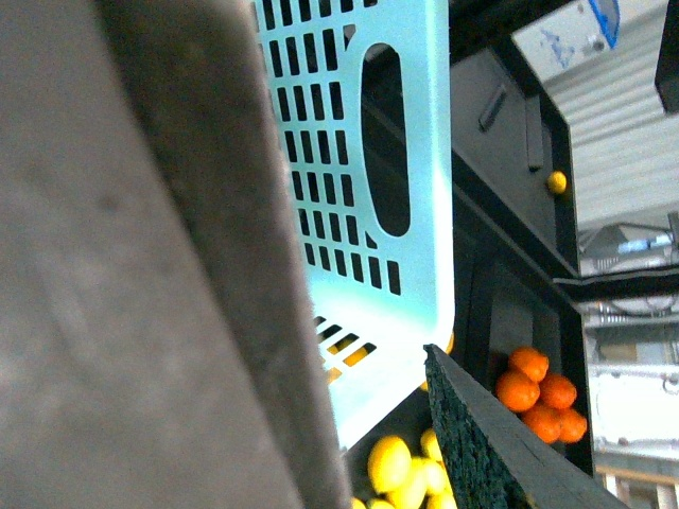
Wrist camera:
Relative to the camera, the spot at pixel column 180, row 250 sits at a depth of 99 mm.
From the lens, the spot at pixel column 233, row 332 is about 107 mm away.
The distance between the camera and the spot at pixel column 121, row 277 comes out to 88 mm.
